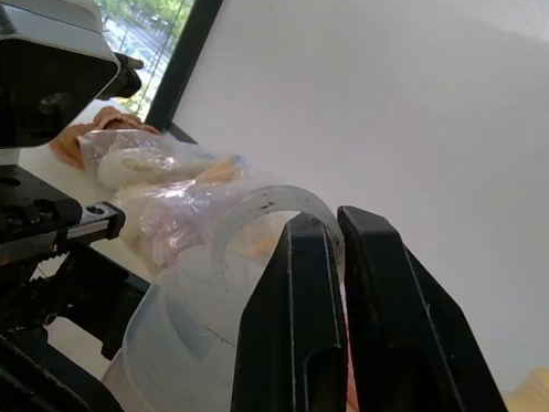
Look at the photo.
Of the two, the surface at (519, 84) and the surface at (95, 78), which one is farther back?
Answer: surface at (519, 84)
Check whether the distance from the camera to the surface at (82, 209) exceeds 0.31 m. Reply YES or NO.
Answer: NO
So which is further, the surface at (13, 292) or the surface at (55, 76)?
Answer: surface at (13, 292)
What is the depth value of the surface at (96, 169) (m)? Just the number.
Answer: 0.489
